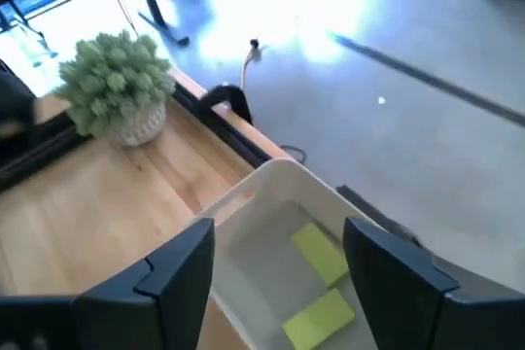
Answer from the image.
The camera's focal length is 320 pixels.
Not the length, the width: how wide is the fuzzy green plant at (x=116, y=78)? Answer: ~13.1 cm
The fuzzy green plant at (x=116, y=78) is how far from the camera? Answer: ~36.9 cm
